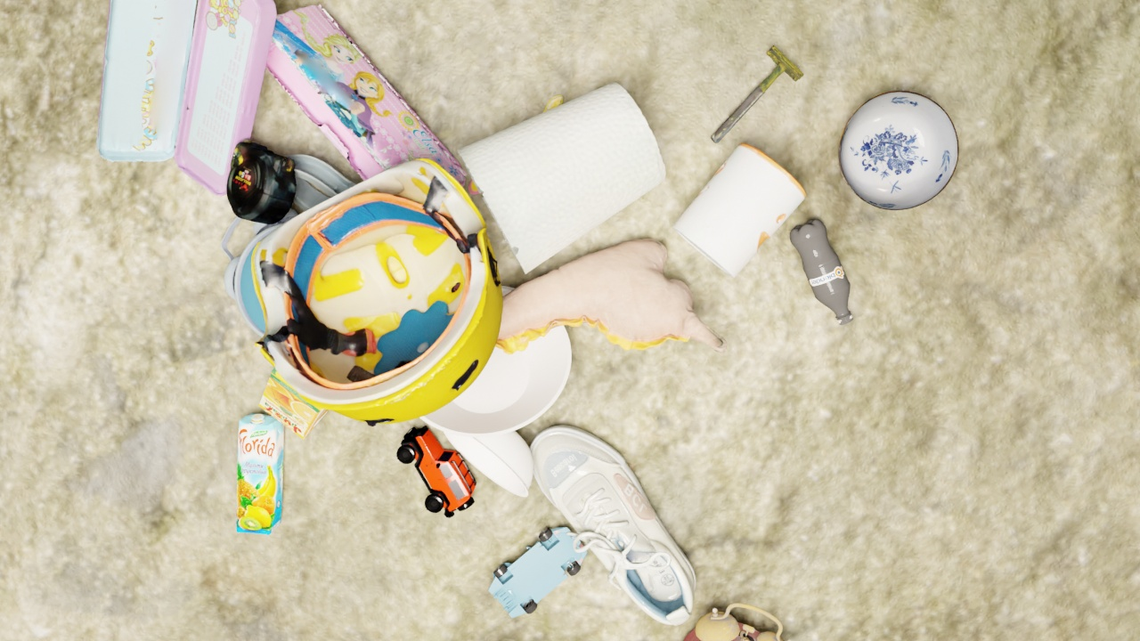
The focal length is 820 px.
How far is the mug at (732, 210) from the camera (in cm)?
79.8
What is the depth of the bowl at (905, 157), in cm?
80.4
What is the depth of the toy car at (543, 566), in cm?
87.8
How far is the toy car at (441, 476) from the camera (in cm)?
85.5
